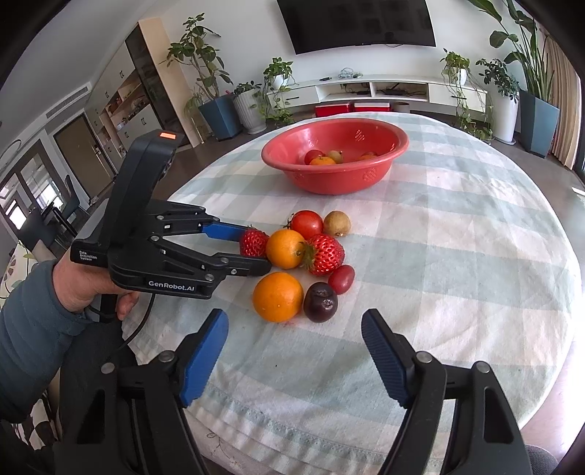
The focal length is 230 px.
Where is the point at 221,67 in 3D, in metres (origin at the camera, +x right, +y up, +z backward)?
(-0.822, 2.150, -1.808)

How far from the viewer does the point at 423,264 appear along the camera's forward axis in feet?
0.57

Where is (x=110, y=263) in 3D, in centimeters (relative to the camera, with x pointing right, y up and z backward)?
(-12.3, -0.7, -11.4)

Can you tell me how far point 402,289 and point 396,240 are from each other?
5.4 cm

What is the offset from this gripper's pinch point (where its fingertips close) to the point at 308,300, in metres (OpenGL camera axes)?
(0.010, 0.004, -0.027)

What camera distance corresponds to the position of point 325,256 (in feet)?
0.59

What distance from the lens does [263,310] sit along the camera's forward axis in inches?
6.29

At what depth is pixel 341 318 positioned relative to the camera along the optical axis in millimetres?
165

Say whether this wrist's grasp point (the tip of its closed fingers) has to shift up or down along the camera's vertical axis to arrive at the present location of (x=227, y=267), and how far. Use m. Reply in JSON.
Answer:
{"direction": "up", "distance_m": 0.025}

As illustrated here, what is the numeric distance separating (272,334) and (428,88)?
2.00 meters

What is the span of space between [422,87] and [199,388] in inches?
91.28

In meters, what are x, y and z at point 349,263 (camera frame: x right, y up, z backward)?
(0.051, -0.008, -0.199)

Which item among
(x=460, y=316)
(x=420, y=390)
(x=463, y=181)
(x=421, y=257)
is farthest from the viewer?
(x=463, y=181)

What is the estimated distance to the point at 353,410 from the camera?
0.11m

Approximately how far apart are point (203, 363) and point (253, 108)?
96.35 inches

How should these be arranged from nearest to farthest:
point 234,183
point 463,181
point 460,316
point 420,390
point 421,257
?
point 420,390 → point 460,316 → point 421,257 → point 463,181 → point 234,183

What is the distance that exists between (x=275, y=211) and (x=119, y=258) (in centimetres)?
19.4

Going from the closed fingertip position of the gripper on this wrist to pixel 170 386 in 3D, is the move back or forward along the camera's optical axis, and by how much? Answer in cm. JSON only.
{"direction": "back", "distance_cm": 7.2}

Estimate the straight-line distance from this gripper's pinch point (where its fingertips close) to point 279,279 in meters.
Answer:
0.04

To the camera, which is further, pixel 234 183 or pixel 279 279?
pixel 234 183

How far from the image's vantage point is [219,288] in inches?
8.53

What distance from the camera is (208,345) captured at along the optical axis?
8.7 cm

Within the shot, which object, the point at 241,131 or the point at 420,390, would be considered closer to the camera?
the point at 420,390

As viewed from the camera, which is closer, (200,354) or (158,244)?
(200,354)

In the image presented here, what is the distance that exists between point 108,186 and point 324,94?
191.30 inches

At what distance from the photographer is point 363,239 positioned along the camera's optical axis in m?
0.21

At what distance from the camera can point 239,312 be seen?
0.630 feet
